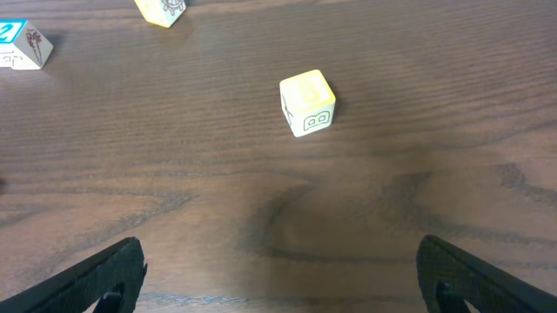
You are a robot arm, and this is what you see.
Along the gripper's forward direction, how far do the fingertips have left to the block at (308,99), in cm? Just the number.
Answer:
11.2
Approach-axis distance from fingertips to the cube at (161,13), please. Answer in cm. Just the number.
Answer:
21.7
can u tell if the block at (308,99) is left or right of gripper
Answer:
right
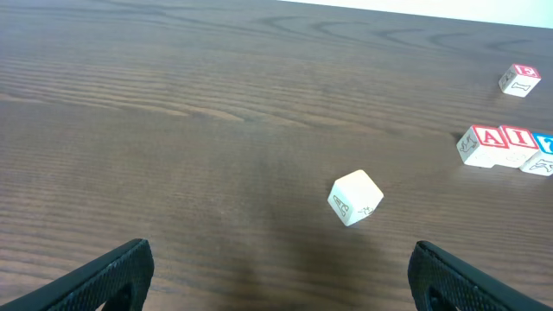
Along the gripper's forward direction, how far do the fingertips have left to the cube at (538,165), in cm? Just the number.
Answer:
18.2
Approach-axis distance from fingertips to the pale block at (521,142), please. Answer in cm. Just the number.
Answer:
18.6
can u tell if the cube at (538,165) is left or right of gripper
Answer:
right
